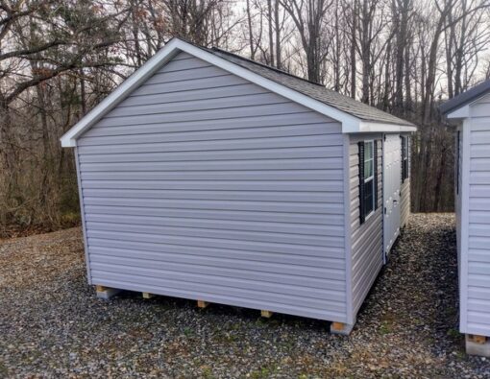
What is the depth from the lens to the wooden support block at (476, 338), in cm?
381.9
